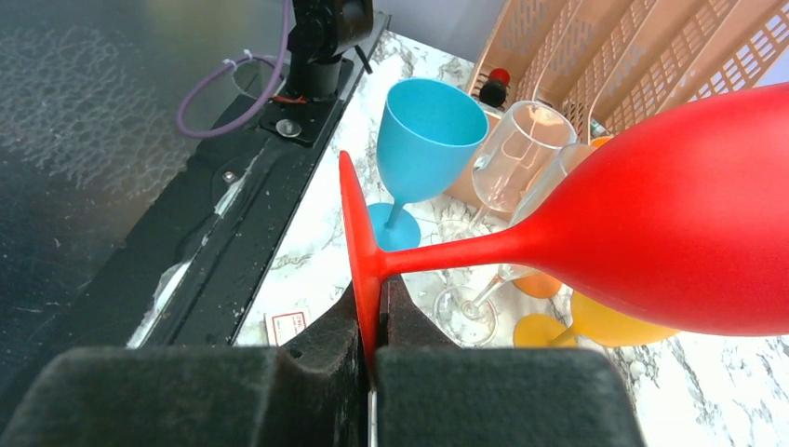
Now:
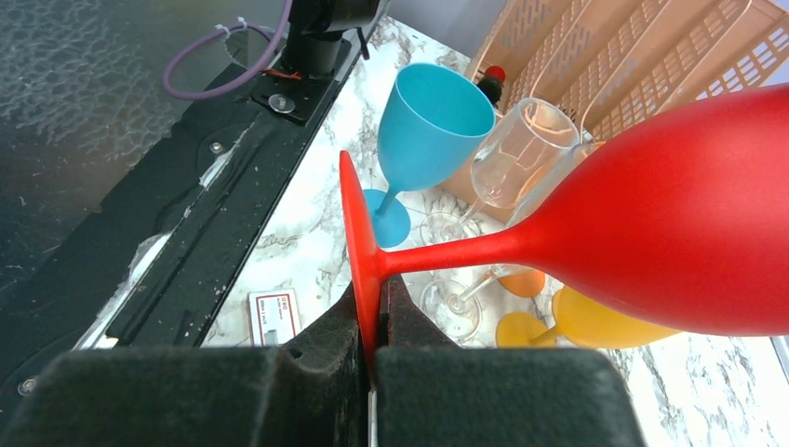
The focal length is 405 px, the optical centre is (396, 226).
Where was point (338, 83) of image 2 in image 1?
[342, 102]
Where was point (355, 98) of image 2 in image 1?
[361, 114]
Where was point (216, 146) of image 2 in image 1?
[228, 175]
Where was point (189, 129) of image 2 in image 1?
[203, 162]
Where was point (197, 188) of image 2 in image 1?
[213, 217]
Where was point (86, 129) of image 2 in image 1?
[110, 171]
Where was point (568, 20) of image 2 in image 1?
[566, 16]
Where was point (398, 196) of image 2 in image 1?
[406, 207]
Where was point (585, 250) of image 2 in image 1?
moved
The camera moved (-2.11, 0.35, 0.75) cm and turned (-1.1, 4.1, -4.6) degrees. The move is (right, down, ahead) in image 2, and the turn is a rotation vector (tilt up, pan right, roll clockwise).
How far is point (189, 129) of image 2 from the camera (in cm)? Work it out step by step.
In image 1: (203, 162)
Lens distortion: small
Corrected for the turn = (203, 162) rotated by (1.1, -4.1, 4.6) degrees = (172, 134)
Parallax in x = 172 − 189 = -17 px
Pixels from centre = 172 − 396 = -224 px
Depth = (focal length × move right − pixels from centre × move ahead) ÷ parallax = (405 × (-2.11) − (-224) × 0.75) ÷ (-17) = (-854.55 − (-168)) ÷ (-17) = -686.55 ÷ (-17) = 40.4 cm
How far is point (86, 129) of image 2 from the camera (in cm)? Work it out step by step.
In image 1: (110, 171)
Lens distortion: small
Corrected for the turn = (110, 171) rotated by (1.1, -4.1, 4.6) degrees = (69, 134)
Parallax in x = 69 − 86 = -17 px
Pixels from centre = 69 − 396 = -327 px
Depth = (focal length × move right − pixels from centre × move ahead) ÷ parallax = (405 × (-2.11) − (-327) × 0.75) ÷ (-17) = (-854.55 − (-245.25)) ÷ (-17) = -609.3 ÷ (-17) = 35.8 cm
